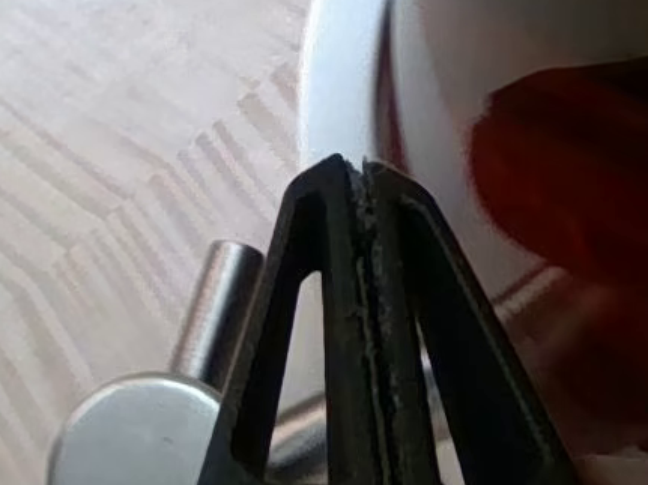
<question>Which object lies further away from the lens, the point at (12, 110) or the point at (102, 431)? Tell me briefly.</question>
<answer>The point at (12, 110).</answer>
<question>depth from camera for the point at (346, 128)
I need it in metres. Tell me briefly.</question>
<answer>Roughly 0.152 metres.</answer>
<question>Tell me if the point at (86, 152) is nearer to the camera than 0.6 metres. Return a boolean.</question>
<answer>True</answer>
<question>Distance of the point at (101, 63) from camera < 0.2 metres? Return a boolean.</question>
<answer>False</answer>
